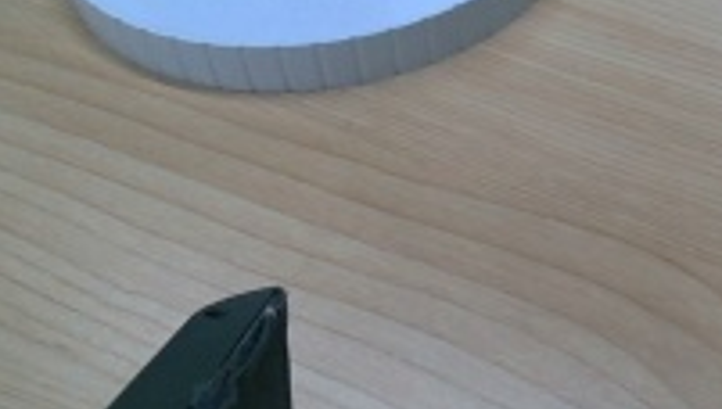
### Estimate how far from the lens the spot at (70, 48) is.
roughly 25.4 centimetres

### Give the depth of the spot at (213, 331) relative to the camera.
roughly 8.8 centimetres

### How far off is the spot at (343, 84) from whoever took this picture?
roughly 22.5 centimetres

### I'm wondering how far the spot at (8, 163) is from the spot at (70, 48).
roughly 4.7 centimetres

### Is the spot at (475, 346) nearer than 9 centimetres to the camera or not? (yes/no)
no

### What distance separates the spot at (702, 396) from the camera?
roughly 15.1 centimetres

